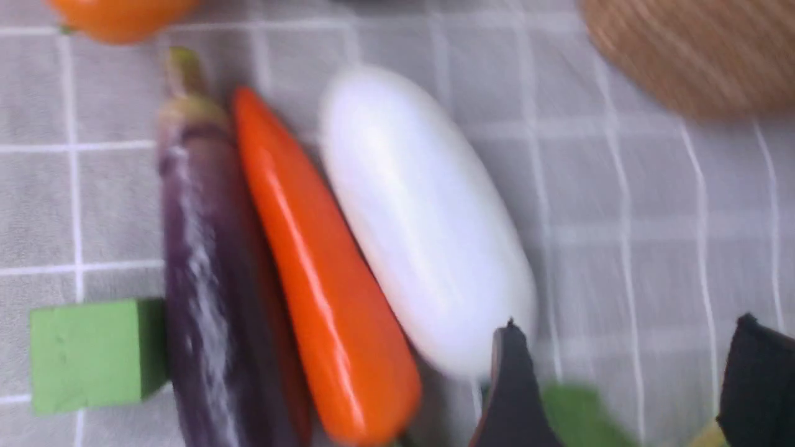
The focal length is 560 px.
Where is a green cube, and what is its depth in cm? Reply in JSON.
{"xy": [86, 353], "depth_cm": 20.6}
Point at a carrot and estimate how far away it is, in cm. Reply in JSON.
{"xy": [317, 280], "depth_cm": 22.1}
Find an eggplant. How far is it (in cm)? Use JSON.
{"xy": [199, 280], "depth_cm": 20.6}
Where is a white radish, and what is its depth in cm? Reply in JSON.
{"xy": [422, 218], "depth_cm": 22.5}
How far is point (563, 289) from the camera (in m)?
0.280
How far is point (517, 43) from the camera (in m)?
0.298
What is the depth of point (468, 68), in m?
0.291
